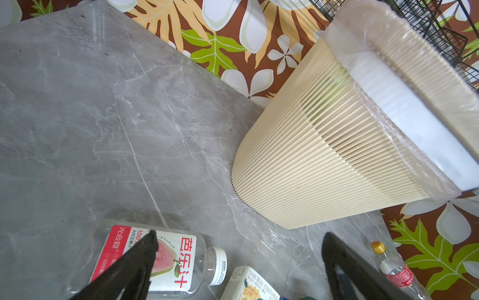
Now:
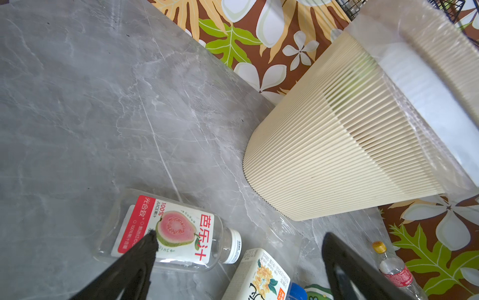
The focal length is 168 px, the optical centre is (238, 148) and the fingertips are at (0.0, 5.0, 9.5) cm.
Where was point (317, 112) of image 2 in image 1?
[296, 123]
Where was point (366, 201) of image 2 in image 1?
[354, 208]
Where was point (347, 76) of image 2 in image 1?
[322, 85]
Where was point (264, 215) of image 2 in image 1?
[255, 227]
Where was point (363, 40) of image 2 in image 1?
[335, 49]
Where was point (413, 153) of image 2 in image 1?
[394, 161]
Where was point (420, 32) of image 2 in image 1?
[386, 41]
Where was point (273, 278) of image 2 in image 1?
[260, 297]
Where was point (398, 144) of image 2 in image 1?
[378, 153]
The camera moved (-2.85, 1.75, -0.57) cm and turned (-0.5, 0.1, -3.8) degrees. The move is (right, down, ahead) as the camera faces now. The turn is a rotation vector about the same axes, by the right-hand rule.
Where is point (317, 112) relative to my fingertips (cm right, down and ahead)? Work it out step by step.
In image 1: (296, 123)
Lens distortion: small
Corrected for the turn = (296, 123) rotated by (0.5, -0.1, 3.8) degrees = (297, 125)
Parallax in x = 297 - 317 = -20 px
Pixels from centre = 297 - 238 = 59 px
Depth = (focal length * move right - pixels from centre * move ahead) / parallax = (168 * (-2.85) - 59 * (-0.57)) / (-20) = (-478.8 - (-33.63)) / (-20) = -445.17 / (-20) = 22.3 cm
Right of the camera ~ 10.5 cm
Down from the camera ~ -4.5 cm
From the fingertips = (right, down, depth) - fingertips = (10.5, -4.5, 22.3) - (0.0, 5.0, 9.5) = (10.5, -9.5, 12.8) cm
Between the fingers? no
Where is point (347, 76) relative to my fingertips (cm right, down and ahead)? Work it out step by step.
In image 1: (322, 85)
Lens distortion: small
Corrected for the turn = (322, 85) rotated by (0.5, -0.1, 3.8) degrees = (326, 89)
Parallax in x = 326 - 347 = -21 px
Pixels from centre = 326 - 238 = 88 px
Depth = (focal length * move right - pixels from centre * move ahead) / parallax = (168 * (-2.85) - 88 * (-0.57)) / (-21) = (-478.8 - (-50.16)) / (-21) = -428.64 / (-21) = 20.4 cm
Right of the camera ~ 13.3 cm
Down from the camera ~ -8.1 cm
From the fingertips = (right, down, depth) - fingertips = (13.3, -8.1, 20.4) - (0.0, 5.0, 9.5) = (13.3, -13.1, 10.9) cm
Between the fingers? no
